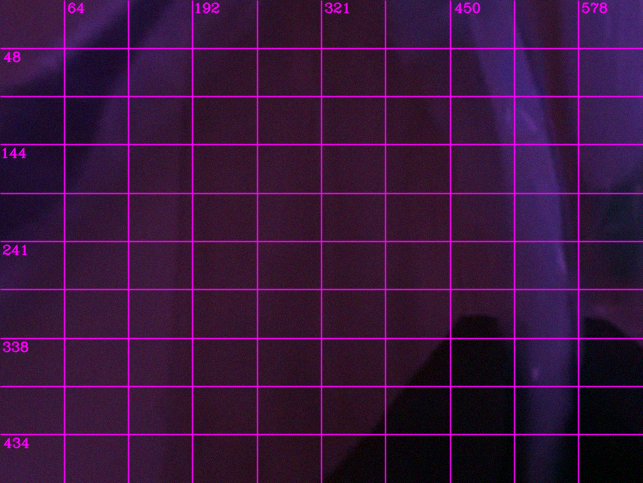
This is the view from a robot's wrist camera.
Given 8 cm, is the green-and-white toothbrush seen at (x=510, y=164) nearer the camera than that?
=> no
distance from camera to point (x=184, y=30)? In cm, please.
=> about 11.2 cm
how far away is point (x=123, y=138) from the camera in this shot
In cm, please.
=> about 11.0 cm
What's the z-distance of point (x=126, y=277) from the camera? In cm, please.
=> about 10.6 cm
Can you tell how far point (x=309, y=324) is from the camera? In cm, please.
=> about 10.5 cm
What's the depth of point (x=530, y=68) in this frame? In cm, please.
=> about 11.3 cm
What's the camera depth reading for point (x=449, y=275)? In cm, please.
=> about 10.7 cm
